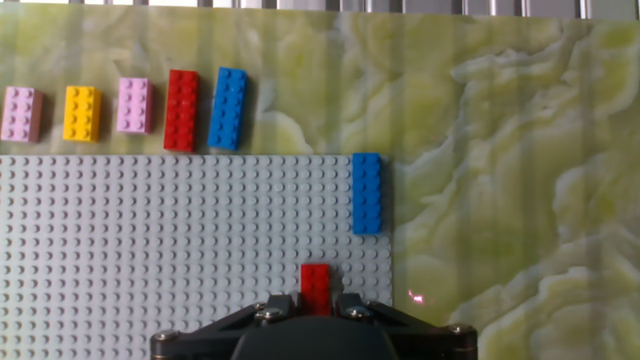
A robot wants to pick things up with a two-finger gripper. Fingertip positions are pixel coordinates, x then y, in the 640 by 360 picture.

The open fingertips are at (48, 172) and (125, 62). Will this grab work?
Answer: No

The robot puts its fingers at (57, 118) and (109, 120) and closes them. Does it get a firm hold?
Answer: Yes

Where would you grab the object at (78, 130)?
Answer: [[79, 175], [89, 57]]

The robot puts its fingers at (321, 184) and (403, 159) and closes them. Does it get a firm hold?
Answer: Yes

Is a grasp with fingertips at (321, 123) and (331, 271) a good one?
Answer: No

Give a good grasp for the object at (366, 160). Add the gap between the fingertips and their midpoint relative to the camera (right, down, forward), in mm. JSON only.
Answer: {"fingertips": [[332, 194], [395, 194]], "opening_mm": 38, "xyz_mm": [25, 11, 270]}

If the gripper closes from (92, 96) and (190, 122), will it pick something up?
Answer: No

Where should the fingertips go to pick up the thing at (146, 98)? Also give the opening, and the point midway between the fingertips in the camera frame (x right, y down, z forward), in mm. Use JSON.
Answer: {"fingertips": [[130, 168], [144, 50]], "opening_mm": 72, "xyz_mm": [-111, -40, 271]}

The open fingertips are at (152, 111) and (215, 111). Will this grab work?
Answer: No

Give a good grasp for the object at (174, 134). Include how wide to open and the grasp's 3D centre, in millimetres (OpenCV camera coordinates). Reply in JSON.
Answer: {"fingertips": [[170, 168], [192, 56]], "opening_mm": 69, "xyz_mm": [-85, -39, 272]}

